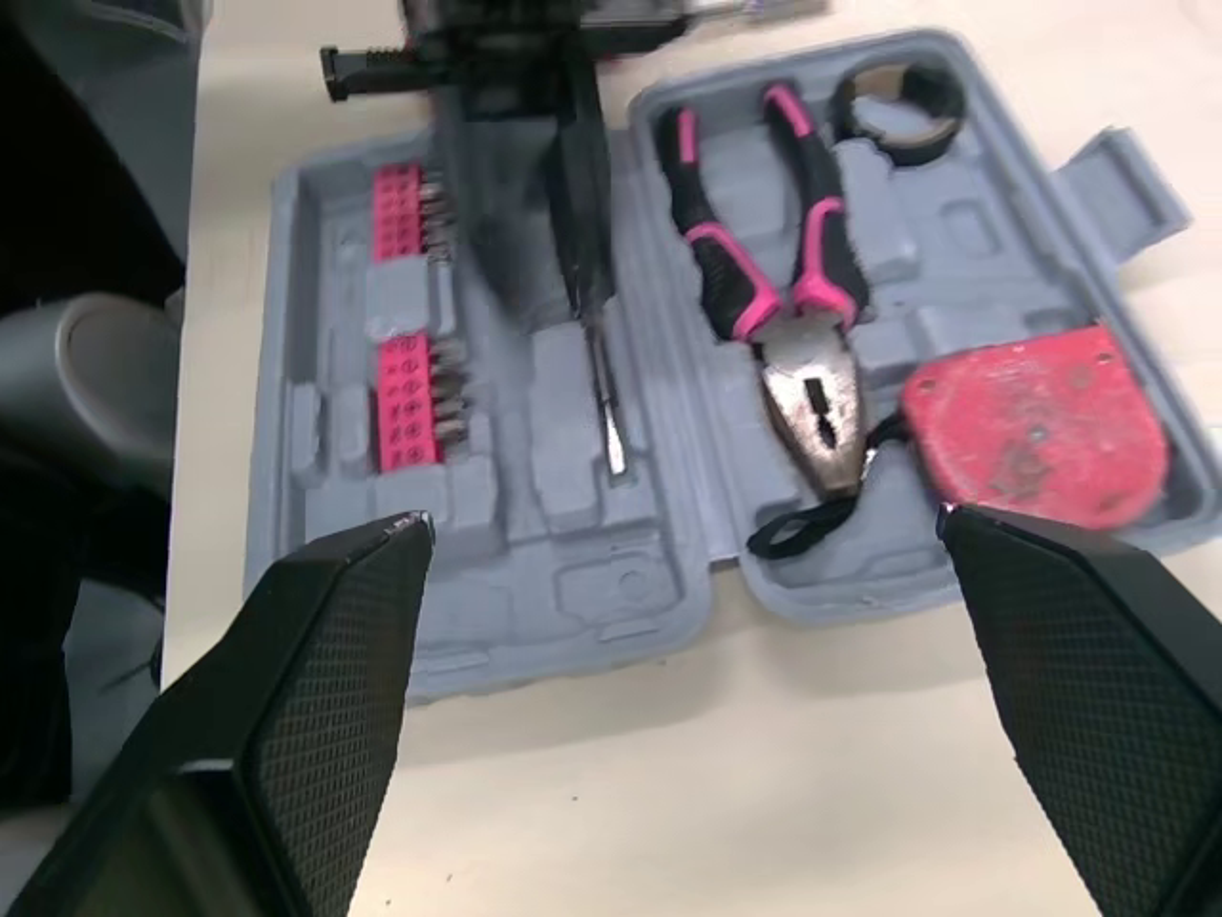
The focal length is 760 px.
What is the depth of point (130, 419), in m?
0.347
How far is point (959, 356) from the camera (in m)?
0.204
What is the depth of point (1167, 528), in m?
0.177
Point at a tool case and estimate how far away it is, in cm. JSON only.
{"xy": [566, 574], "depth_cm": 20.0}
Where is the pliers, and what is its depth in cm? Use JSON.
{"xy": [808, 367], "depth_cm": 21.1}
